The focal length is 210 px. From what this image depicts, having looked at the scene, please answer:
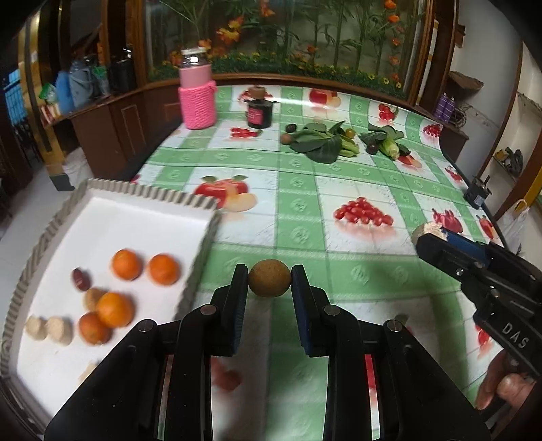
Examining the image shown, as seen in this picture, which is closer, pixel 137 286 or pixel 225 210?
pixel 137 286

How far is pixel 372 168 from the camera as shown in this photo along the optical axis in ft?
1.16

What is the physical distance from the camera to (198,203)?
22.3cm

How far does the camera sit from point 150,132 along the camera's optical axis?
119.4 cm

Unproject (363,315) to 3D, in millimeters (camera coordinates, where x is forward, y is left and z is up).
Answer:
(177, -95, -93)

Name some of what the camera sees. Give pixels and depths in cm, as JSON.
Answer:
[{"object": "round brown fruit", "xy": [269, 278], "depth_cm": 11.2}, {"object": "white fluted-rim tray", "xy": [112, 217], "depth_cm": 22.1}, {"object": "oranges", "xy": [127, 265], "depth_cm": 16.3}, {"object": "green-checked tablecloth", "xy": [339, 251], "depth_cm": 22.9}]

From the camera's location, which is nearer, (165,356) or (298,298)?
(165,356)

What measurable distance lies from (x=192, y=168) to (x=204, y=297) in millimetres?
216

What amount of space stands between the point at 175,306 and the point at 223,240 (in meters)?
0.09

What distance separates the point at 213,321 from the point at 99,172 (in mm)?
1758

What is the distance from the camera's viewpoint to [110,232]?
0.681 ft

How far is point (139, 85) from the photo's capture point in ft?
3.00

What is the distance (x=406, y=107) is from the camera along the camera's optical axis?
1.01 metres

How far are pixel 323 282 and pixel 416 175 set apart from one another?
1.152ft

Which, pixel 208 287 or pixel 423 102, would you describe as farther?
pixel 423 102

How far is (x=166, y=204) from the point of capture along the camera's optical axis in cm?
22.9

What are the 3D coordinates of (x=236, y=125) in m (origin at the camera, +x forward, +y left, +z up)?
(0.433, 0.071, 0.218)

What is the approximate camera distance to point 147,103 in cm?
102.5
